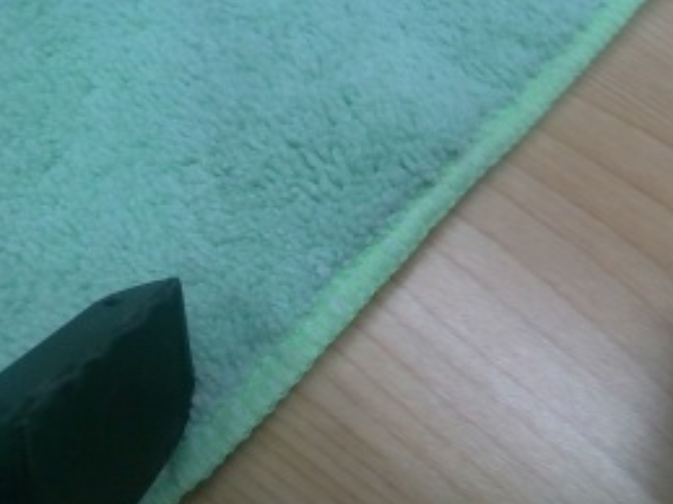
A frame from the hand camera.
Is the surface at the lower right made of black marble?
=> No, it looks like light brown wood.
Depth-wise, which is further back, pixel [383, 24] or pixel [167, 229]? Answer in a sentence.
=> Between pixel [383, 24] and pixel [167, 229], the one lying at greater depth is pixel [383, 24].
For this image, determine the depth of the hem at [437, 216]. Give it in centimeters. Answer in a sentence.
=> From the look of it, the hem at [437, 216] is 11.0 centimetres from the camera.
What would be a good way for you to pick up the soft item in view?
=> Pinch it by its edge
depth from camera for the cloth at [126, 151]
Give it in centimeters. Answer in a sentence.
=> The distance from the camera to the cloth at [126, 151] is 11.9 centimetres.
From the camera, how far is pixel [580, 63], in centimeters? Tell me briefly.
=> Pixel [580, 63] appears at a camera distance of 12.1 centimetres.
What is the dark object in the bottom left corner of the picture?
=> Probably your gripper's finger
